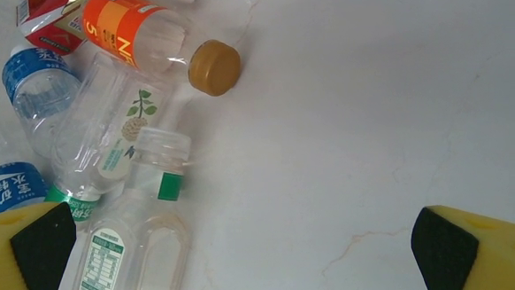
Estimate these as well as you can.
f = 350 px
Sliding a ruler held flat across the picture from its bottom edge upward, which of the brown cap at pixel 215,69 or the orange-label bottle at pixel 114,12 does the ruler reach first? the brown cap
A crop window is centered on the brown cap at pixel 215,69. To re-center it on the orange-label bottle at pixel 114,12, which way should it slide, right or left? left
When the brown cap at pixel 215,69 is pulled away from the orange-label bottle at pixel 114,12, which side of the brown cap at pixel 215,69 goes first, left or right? right
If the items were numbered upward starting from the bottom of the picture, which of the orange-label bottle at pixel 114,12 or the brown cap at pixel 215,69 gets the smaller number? the brown cap
